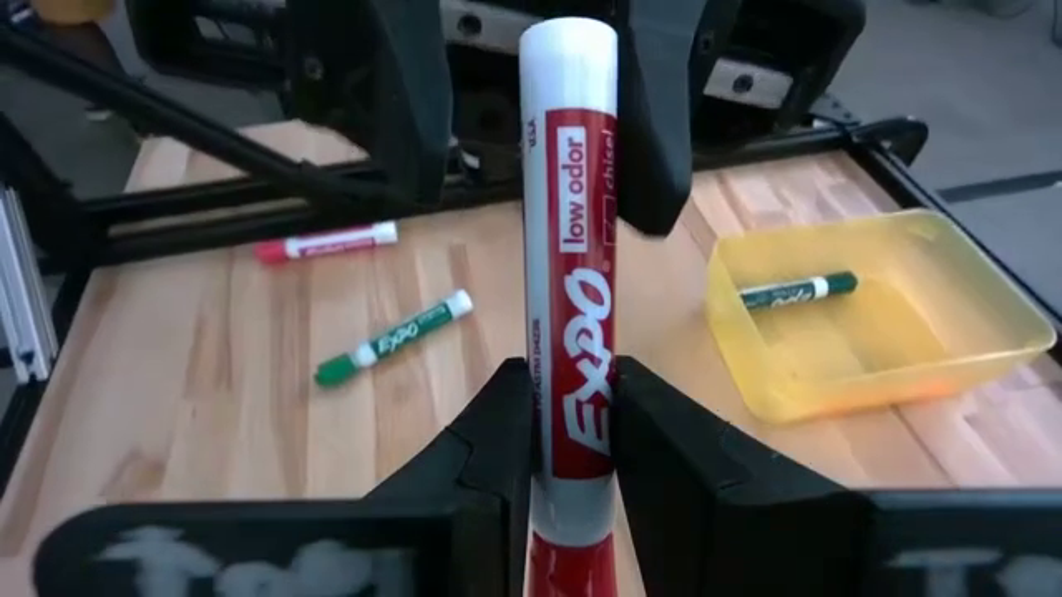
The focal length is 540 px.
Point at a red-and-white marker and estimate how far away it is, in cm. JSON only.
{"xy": [569, 43], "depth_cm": 8.8}
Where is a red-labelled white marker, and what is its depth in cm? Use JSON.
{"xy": [349, 239], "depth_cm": 46.9}
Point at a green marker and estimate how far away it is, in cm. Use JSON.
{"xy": [341, 367], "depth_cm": 38.1}
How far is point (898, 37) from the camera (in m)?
2.491
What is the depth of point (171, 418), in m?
0.373
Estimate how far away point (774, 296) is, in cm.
41.5
